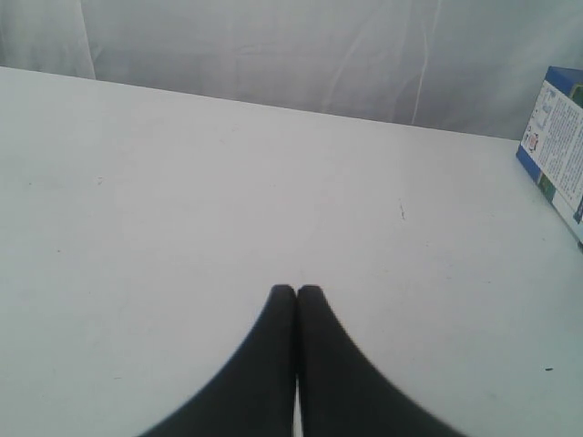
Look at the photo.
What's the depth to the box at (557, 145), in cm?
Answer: 48.5 centimeters
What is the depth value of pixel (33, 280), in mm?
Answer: 340 millimeters
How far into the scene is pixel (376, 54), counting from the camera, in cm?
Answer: 60.0 centimeters
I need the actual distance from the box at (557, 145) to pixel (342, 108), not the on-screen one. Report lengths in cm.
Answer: 28.2 centimeters
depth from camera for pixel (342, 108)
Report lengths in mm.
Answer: 661 millimeters
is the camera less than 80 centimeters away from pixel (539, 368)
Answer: yep
